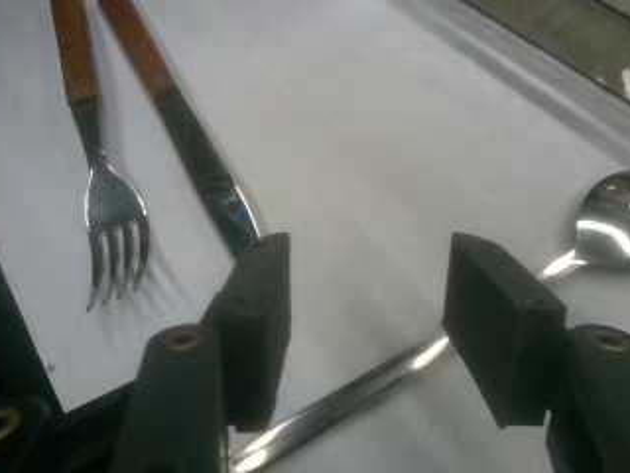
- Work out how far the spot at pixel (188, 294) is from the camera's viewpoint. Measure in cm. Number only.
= 15.9
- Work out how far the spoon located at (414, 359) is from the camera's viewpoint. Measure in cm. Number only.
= 13.9
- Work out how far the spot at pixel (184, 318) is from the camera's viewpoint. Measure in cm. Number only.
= 15.5
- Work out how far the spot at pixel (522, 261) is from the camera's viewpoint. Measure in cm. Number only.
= 14.9
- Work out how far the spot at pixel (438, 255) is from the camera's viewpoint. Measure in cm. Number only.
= 15.4
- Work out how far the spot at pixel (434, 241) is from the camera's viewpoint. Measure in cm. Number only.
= 15.6
